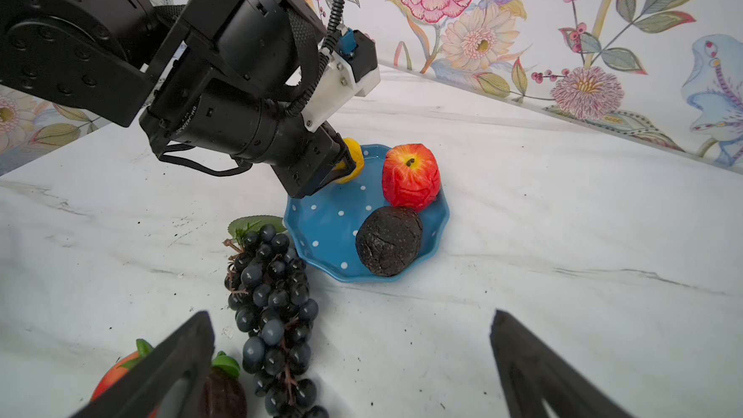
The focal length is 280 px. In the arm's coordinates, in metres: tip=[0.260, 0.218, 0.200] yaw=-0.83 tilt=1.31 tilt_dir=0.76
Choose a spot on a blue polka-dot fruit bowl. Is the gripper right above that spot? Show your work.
Blue polka-dot fruit bowl: at (325, 218)
Where the gripper would land: below the image
Error right in the image ≈ -0.047 m
Error up in the image ≈ 0.191 m
Image right, in the arm's axes = (cos(yaw), sin(yaw)) = (cos(-0.83), sin(-0.83)) = (0.675, -0.738)
Image up, in the arm's axes = (-sin(yaw), cos(yaw)) = (0.738, 0.675)
Move = error right × image right + error up × image up = -0.047 × (0.675, -0.738) + 0.191 × (0.738, 0.675) = (0.109, 0.164) m
New position = tip + move = (0.260, 0.218) + (0.109, 0.164) = (0.369, 0.382) m
Length of the move = √(0.109² + 0.164²) = 0.197 m
Lined up (within 0.02 m)? 0.197 ≥ 0.02, so no
